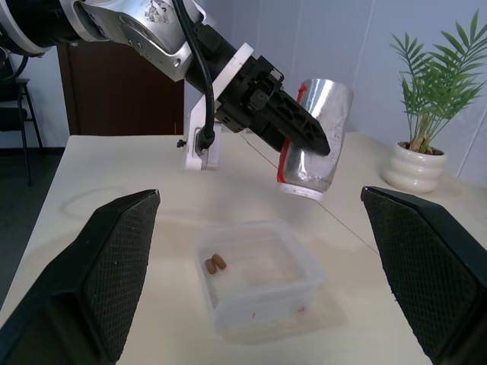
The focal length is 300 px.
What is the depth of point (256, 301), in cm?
28.0
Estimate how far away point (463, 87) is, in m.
0.52
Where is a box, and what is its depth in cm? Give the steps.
Pixel: (269, 281)
Edges: (200, 282), (314, 258)
Apparent size = √((314 - 200)² + (282 - 258)²) = 116 px
Actual size ≈ 12.1 cm
Depth = focal length × actual size / apparent size = 300 × 12.1 / 116 = 31.3 cm
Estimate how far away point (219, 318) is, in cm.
26.3
